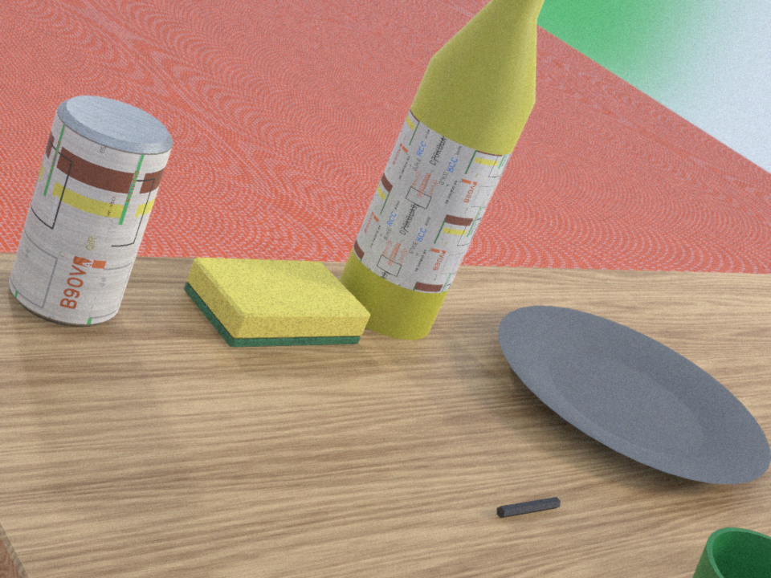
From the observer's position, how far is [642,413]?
87.2 cm

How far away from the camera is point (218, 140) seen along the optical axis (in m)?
3.268

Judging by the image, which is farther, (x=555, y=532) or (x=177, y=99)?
(x=177, y=99)

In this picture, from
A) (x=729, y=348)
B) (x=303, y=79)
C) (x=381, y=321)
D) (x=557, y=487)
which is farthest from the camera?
(x=303, y=79)

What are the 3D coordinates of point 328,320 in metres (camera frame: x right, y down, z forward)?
(-0.038, 0.021, 0.775)

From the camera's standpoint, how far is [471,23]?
77.1 centimetres

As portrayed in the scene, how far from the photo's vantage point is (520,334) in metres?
0.890

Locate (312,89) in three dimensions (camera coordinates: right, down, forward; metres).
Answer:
(-0.250, -0.678, 4.010)

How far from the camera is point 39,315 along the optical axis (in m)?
0.682

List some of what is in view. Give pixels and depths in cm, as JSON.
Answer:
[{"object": "sponge", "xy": [275, 303], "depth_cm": 75.7}]

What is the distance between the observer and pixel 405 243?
0.804 meters

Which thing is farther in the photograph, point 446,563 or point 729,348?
point 729,348

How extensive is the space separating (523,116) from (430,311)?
155mm

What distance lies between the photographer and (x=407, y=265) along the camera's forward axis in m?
0.810

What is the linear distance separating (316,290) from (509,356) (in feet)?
0.496

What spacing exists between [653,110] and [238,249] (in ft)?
11.990

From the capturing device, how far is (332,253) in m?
2.895

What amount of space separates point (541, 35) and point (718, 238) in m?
2.520
